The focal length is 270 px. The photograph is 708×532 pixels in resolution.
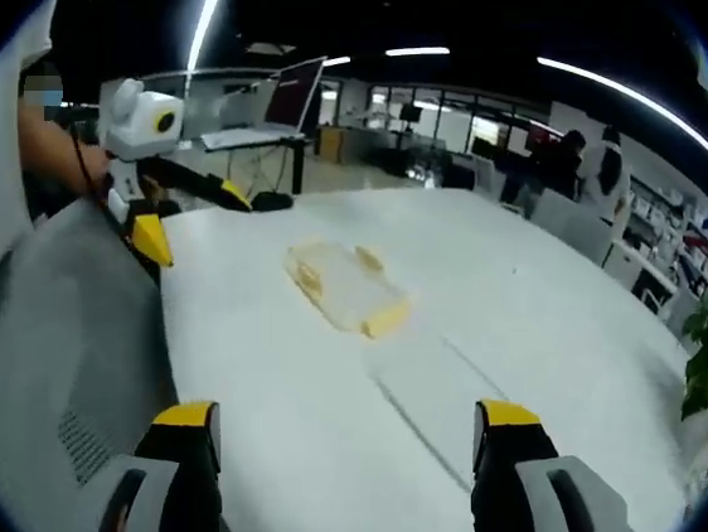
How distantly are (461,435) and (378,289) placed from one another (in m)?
0.220

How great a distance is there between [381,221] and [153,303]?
0.478 metres

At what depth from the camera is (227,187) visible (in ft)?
0.844

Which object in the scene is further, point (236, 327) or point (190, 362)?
point (236, 327)

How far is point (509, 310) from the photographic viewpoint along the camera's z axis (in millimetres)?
368

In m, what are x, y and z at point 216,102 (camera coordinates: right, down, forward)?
(-2.648, -3.247, 3.998)

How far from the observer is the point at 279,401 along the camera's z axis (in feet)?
0.662

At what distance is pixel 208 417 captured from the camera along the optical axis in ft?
0.252

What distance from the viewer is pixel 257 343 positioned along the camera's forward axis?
253 mm

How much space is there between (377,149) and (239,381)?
5.072 m

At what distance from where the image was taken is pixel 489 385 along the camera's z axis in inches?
9.57

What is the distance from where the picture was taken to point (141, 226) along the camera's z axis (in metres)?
0.164

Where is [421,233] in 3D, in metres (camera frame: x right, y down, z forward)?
(0.147, -0.071, 0.567)

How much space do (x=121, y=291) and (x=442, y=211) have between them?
0.784 m

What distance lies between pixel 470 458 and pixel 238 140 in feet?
2.553

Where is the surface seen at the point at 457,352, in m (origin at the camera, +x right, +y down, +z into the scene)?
(0.122, 0.099, 0.282)

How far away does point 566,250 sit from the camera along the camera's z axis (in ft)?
2.476

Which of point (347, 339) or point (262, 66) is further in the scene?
point (262, 66)

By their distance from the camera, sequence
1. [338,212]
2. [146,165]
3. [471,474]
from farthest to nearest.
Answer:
[338,212]
[146,165]
[471,474]

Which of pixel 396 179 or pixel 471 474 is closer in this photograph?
pixel 471 474

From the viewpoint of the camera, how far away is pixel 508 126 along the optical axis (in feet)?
12.130

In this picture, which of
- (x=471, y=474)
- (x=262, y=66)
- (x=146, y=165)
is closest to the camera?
(x=471, y=474)

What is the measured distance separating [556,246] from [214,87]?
232.38 inches
